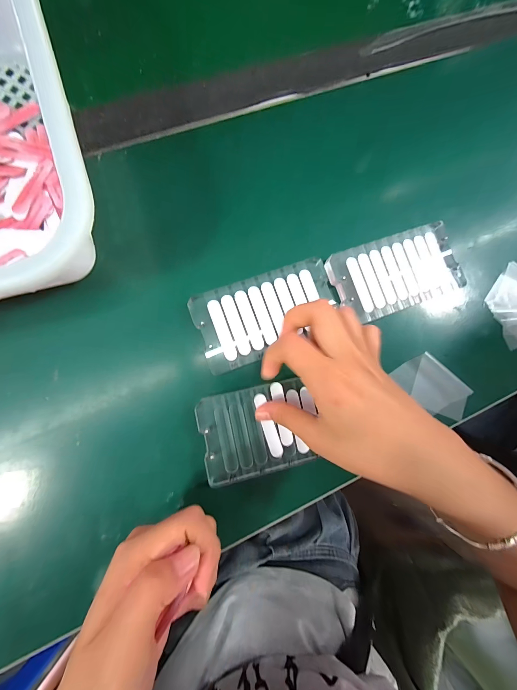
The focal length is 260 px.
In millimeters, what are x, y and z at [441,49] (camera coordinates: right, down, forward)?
(195, -316, 277)

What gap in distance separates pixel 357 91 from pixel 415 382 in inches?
11.55

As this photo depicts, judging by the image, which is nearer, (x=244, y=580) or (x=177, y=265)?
(x=177, y=265)

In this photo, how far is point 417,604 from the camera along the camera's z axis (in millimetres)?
392

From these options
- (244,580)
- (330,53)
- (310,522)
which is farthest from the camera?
(310,522)

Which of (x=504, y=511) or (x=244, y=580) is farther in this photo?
(x=244, y=580)

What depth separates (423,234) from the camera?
24.6 cm

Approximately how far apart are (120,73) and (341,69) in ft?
0.70

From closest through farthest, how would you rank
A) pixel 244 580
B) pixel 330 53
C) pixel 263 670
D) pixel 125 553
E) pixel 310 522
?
pixel 125 553 → pixel 263 670 → pixel 330 53 → pixel 244 580 → pixel 310 522

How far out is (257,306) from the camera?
0.22 m

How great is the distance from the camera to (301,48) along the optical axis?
26.5 centimetres

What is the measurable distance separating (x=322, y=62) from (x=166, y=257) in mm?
252

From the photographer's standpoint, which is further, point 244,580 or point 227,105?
point 244,580

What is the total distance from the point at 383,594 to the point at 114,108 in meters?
0.74

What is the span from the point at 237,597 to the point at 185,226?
406mm

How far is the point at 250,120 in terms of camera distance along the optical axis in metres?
0.25

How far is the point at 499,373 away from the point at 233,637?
383 mm

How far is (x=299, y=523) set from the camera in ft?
1.17

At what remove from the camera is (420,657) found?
1.172 ft

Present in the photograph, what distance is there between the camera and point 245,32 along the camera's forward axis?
0.875 feet

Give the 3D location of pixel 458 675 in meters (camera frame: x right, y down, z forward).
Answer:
(0.444, 0.735, 0.578)

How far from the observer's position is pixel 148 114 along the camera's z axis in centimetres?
23.7

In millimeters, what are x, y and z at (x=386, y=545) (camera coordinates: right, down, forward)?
(236, 368, 479)
